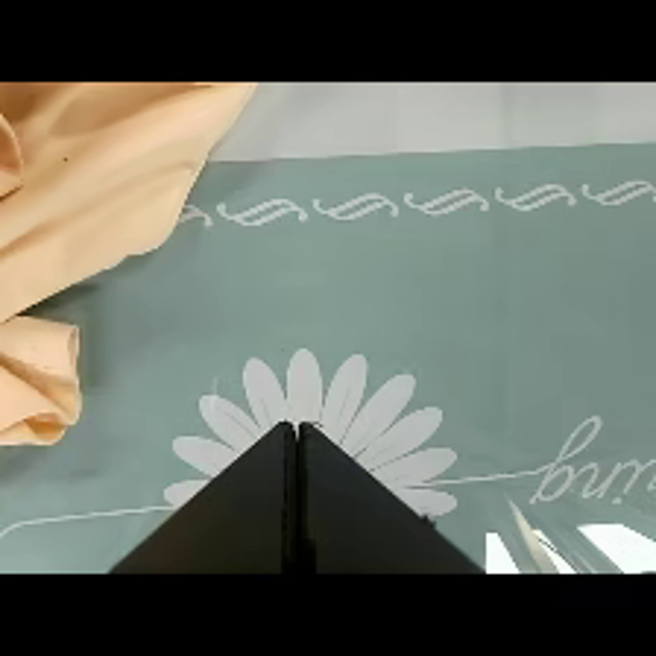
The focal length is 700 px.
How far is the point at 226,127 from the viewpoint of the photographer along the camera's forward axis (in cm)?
24.6

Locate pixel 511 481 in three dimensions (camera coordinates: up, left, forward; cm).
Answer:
(-6.0, -8.6, 29.6)

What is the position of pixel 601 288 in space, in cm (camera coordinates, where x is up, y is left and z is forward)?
(2.1, -11.9, 28.3)

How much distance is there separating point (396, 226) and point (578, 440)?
0.121 metres

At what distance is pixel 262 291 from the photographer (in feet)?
0.866

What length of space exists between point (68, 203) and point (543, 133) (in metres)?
0.173

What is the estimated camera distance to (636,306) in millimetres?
287

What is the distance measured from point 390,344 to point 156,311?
3.56 inches

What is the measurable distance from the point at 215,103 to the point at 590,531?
0.235 metres

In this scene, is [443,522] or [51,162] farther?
[443,522]

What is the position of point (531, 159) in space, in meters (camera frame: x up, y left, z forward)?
(0.068, -0.085, 0.266)

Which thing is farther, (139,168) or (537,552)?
(537,552)

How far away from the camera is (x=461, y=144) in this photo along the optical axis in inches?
10.28

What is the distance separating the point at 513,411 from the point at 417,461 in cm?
4.5

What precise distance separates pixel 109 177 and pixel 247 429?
0.354 ft

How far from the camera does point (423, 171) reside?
26.2 cm

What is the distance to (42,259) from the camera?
22.6cm

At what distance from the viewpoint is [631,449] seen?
30.0 cm

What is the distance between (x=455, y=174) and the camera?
0.865 ft

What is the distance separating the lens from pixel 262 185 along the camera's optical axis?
0.837 ft
